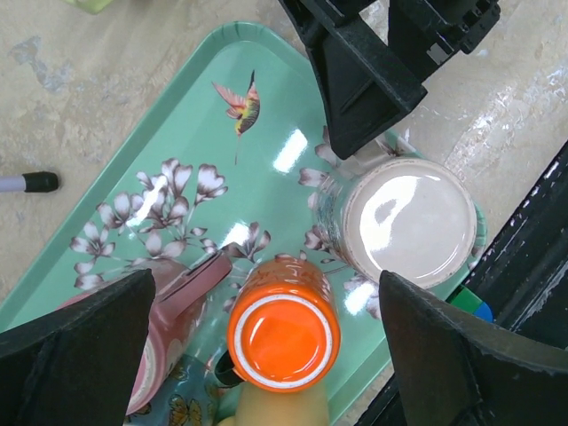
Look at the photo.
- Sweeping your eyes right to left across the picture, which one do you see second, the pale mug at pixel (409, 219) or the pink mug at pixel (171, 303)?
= the pink mug
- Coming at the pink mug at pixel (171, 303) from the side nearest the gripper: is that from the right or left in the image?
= right
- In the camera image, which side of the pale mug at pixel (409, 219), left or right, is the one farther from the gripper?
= right
